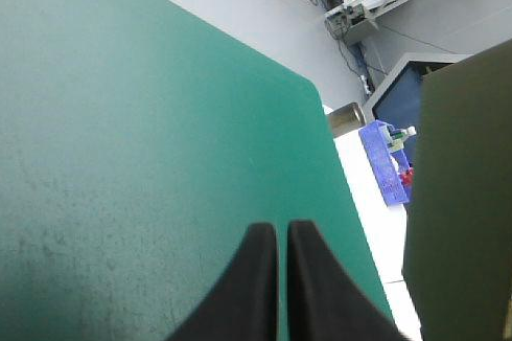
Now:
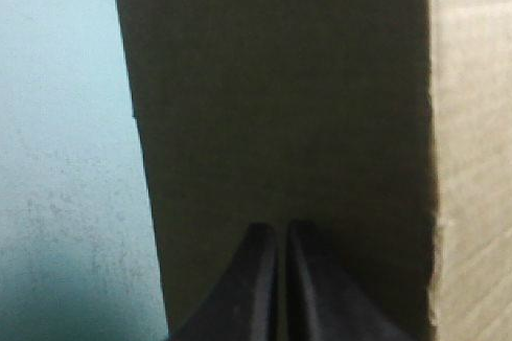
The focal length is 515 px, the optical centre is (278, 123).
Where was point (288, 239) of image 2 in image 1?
on the gripper
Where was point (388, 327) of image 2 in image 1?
on the gripper
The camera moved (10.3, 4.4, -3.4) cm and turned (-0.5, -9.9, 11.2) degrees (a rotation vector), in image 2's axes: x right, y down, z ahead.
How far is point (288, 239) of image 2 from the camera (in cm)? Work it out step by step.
In image 1: it moves with the camera, so can't triangulate
Depth ≈ 10.9 cm
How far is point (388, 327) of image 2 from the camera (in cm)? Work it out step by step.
In image 1: it moves with the camera, so can't triangulate
Depth ≈ 7.5 cm
